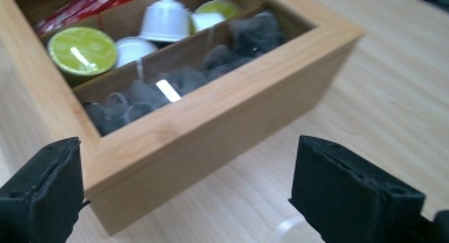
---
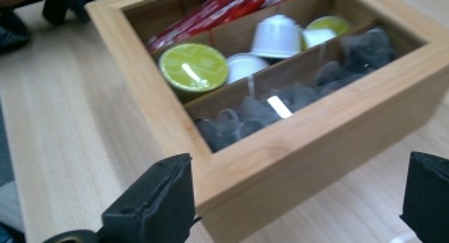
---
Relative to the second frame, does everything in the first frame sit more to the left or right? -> Left.
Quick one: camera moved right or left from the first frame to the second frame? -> Left.
